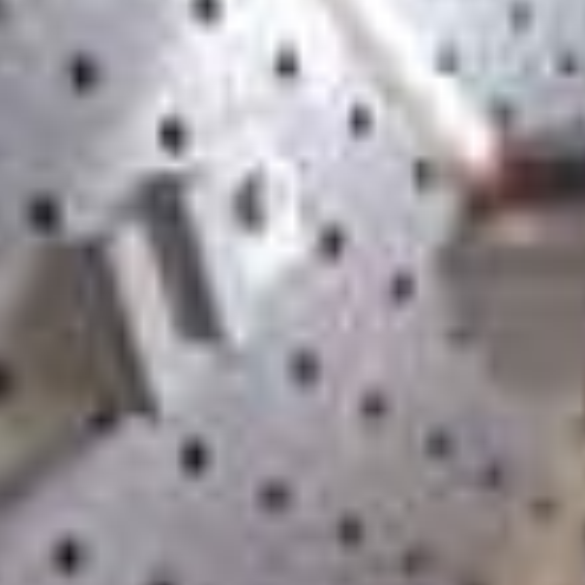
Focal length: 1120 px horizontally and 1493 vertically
1. Please tell me the depth of the surface at (164, 15) as seen from the camera.
A. 49.3 cm
B. 12.2 cm
C. 24.6 cm
D. 6.1 cm
C.
2. Any idea how far the surface at (101, 473) is from the surface at (90, 69)?
A. 11.5 cm
B. 6.6 cm
B.
3. Quick one: depth of the surface at (101, 473)?
A. 74.9 cm
B. 42.1 cm
C. 23.7 cm
C.
4. Estimate the extra distance from the camera to the surface at (547, 37) compared with the surface at (101, 37).
A. 15.2 cm
B. 9.0 cm
B.
5. What's the z-distance of the surface at (313, 15) from the camera?
A. 49.2 cm
B. 27.2 cm
B.
6. Give me the depth of the surface at (90, 69).
A. 16.4 cm
B. 23.9 cm
B.
7. What distance is the surface at (579, 547) from the camera at?
A. 18.7 cm
B. 33.7 cm
C. 10.4 cm
D. 60.7 cm
B.
